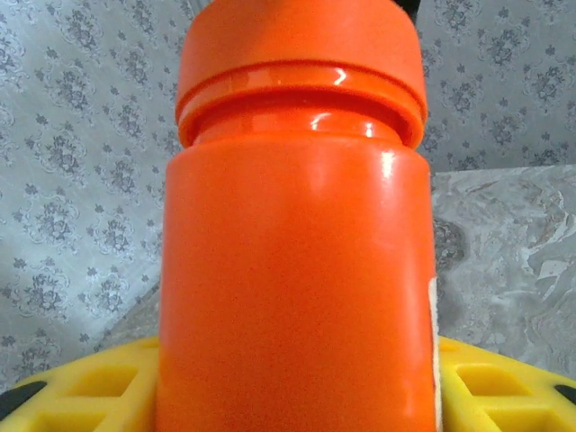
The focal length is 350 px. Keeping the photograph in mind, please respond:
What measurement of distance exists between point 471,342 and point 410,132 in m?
0.32

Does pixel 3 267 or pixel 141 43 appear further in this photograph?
pixel 141 43

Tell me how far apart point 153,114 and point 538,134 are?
2.050 feet

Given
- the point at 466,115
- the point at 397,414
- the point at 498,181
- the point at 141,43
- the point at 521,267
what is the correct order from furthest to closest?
the point at 466,115
the point at 141,43
the point at 498,181
the point at 521,267
the point at 397,414

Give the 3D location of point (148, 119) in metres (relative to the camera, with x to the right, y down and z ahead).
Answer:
(-0.231, -0.157, 0.566)

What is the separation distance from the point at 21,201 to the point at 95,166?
104 mm

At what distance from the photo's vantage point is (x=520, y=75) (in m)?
0.53

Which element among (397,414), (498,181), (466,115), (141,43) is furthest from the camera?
(466,115)

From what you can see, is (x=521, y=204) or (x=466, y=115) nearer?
(x=521, y=204)

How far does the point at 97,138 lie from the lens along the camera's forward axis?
19.38 inches

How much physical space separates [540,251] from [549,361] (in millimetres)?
141

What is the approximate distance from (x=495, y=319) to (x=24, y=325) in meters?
0.51

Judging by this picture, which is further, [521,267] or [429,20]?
[429,20]

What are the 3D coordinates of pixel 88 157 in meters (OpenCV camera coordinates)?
(-0.279, -0.080, 0.480)

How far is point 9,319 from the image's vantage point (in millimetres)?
396

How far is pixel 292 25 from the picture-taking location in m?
0.05

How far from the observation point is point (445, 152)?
641 millimetres

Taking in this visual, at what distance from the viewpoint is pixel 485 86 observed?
55.8 cm

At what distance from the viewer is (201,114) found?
0.198 feet

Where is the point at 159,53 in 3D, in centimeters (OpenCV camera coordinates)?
(-22.2, -27.3, 58.7)

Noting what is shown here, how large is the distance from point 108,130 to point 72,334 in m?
0.28

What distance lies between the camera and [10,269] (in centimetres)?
39.8

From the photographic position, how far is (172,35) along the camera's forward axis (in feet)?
2.01
